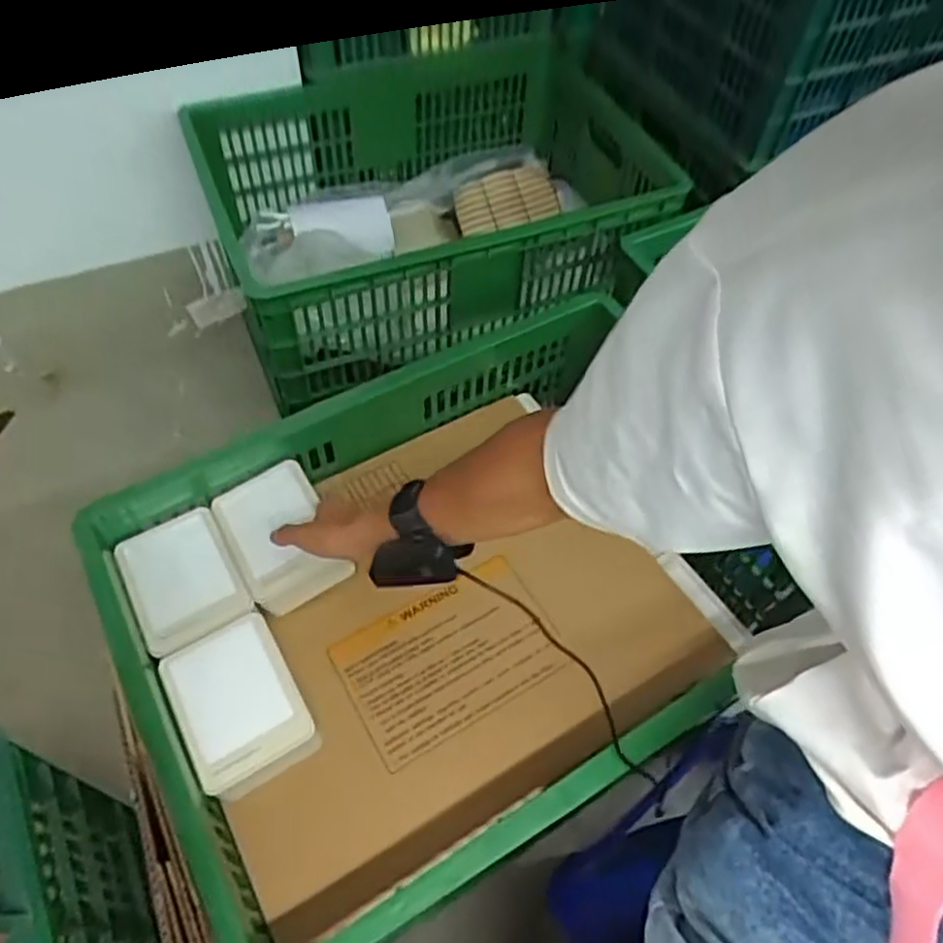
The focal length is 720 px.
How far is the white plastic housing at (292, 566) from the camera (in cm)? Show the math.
Edges: (249, 479), (312, 599)
True size ≈ 13.8 cm
Size in the image = √((312 − 249)² + (599 − 479)²) = 136 px
Distance from the camera = focal length × true size ÷ size in the image = 720 × 13.8 ÷ 136 = 73.1 cm
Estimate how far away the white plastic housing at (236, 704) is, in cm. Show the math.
Edges: (201, 638), (265, 769)
True size ≈ 13.5 cm
Size in the image = √((265 − 201)² + (769 − 638)²) = 146 px
Distance from the camera = focal length × true size ÷ size in the image = 720 × 13.5 ÷ 146 = 66.6 cm
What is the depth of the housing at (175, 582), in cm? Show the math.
Edges: (152, 527), (205, 635)
True size ≈ 12.4 cm
Size in the image = √((205 − 152)² + (635 − 527)²) = 120 px
Distance from the camera = focal length × true size ÷ size in the image = 720 × 12.4 ÷ 120 = 74.4 cm
